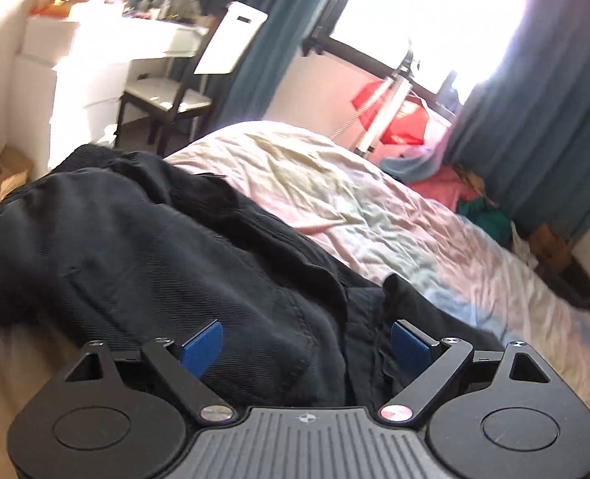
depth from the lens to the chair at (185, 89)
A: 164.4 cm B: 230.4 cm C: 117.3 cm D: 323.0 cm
C
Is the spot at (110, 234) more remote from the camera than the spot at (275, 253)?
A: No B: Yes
A
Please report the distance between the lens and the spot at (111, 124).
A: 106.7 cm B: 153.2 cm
A
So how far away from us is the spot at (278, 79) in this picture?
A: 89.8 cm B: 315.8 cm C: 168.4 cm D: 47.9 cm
C
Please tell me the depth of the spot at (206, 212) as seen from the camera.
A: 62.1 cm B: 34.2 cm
B
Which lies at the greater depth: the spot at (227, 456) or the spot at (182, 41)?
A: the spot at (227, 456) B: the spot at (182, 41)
B
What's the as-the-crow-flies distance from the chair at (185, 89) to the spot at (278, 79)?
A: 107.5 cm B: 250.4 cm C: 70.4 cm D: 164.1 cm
C
